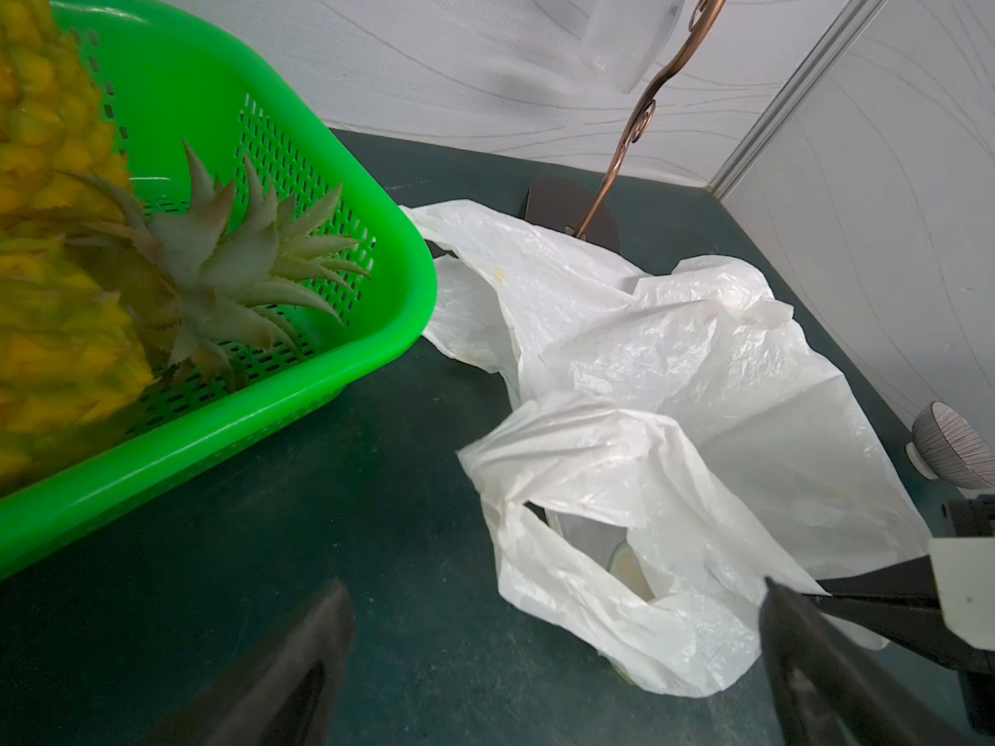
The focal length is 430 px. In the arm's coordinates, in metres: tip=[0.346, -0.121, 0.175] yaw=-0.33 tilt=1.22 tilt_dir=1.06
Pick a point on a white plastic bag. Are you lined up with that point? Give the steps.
White plastic bag: at (694, 358)
Where the gripper would land, going straight down: (405, 690)
Error right in the picture ≈ 0.151 m
Error up in the picture ≈ 0.187 m
Picture right, in the arm's axes = (cos(yaw), sin(yaw)) = (cos(-0.33), sin(-0.33)) = (0.946, -0.324)
Picture up, in the arm's axes = (-sin(yaw), cos(yaw)) = (0.324, 0.946)
Move = error right × picture right + error up × picture up = 0.151 × (0.946, -0.324) + 0.187 × (0.324, 0.946) = (0.203, 0.128) m
Target = tip + move = (0.346, -0.121) + (0.203, 0.128) = (0.549, 0.007) m
Distance to move = √(0.203² + 0.128²) = 0.240 m
Lined up (within 0.02 m)? 0.240 ≥ 0.02, so no
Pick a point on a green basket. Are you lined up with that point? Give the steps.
Green basket: at (185, 83)
Where the gripper would land, going straight down: (405, 690)
Error right in the picture ≈ -0.207 m
Error up in the picture ≈ 0.270 m
Picture right, in the arm's axes = (cos(yaw), sin(yaw)) = (cos(-0.33), sin(-0.33)) = (0.946, -0.324)
Picture up, in the arm's axes = (-sin(yaw), cos(yaw)) = (0.324, 0.946)
Move = error right × picture right + error up × picture up = -0.207 × (0.946, -0.324) + 0.270 × (0.324, 0.946) = (-0.108, 0.322) m
Target = tip + move = (0.346, -0.121) + (-0.108, 0.322) = (0.238, 0.201) m
Distance to move = √((-0.108)² + 0.322²) = 0.340 m
Lined up (within 0.02 m)? 0.340 ≥ 0.02, so no
